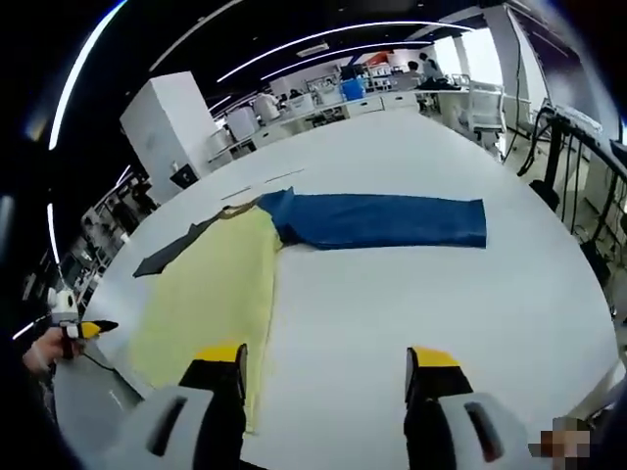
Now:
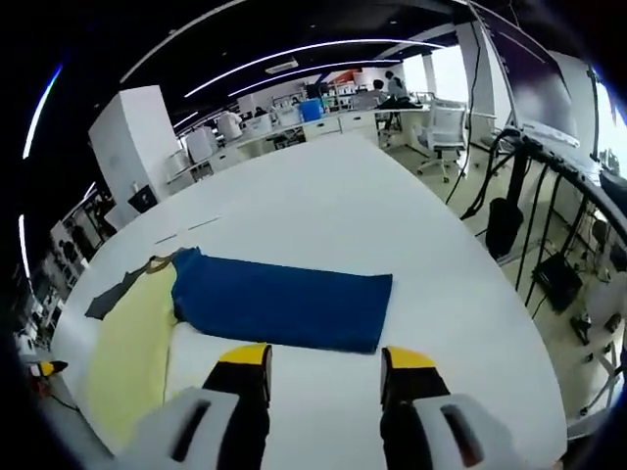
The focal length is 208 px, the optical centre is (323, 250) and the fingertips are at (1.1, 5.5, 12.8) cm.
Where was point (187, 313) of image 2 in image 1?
[302, 233]
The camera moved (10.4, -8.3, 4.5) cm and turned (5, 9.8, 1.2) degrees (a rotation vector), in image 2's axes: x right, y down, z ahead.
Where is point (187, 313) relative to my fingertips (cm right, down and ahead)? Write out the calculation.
Match in image 1: (302, 233)
Lens distortion: too large to triangulate
Depth ≈ 23.8 cm
Right of the camera ≈ -19.2 cm
Down from the camera ≈ 9.0 cm
Offset = (right, down, depth) - fingertips = (-19.2, 9.0, 23.8) - (1.1, 5.5, 12.8) = (-20.3, 3.5, 11.0) cm
Would the fingertips close on that exact spot? no
